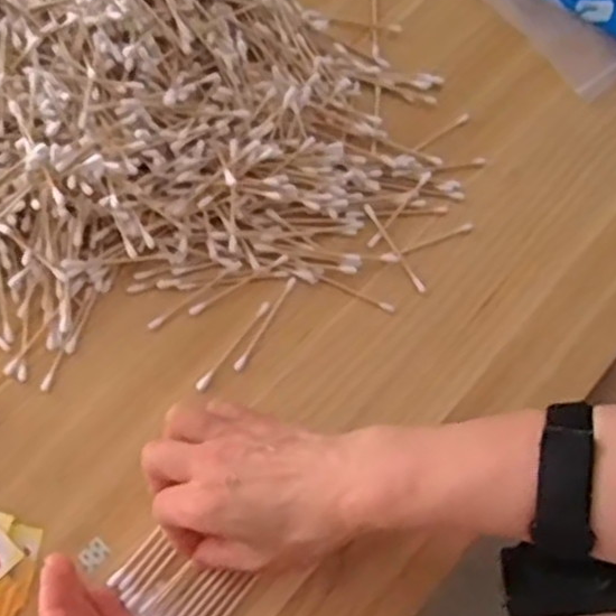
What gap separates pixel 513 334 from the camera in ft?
1.698

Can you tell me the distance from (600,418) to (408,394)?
156 mm

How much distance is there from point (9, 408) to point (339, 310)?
0.657 ft

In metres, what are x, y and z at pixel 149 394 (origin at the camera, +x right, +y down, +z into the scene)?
(-0.091, 0.050, 0.485)

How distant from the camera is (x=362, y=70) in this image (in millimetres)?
557

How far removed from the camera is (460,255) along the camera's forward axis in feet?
1.738

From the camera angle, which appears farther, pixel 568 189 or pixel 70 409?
pixel 568 189

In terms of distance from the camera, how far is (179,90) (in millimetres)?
499

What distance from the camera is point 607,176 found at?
0.543 meters

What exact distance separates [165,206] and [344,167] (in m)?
0.118

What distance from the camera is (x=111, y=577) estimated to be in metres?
0.449

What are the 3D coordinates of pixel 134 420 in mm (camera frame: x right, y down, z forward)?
(-99, 64, 478)

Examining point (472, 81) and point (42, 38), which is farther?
point (472, 81)

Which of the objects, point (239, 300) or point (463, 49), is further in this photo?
point (463, 49)

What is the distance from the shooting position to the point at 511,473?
37.0cm

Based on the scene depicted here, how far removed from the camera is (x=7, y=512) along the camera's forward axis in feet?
1.478

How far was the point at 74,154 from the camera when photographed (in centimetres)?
46.8

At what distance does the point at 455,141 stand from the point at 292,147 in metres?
0.113

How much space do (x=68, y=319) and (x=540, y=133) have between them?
1.053 ft

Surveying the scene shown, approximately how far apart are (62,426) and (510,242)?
294 millimetres

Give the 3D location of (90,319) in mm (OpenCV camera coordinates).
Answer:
(-129, 7, 498)
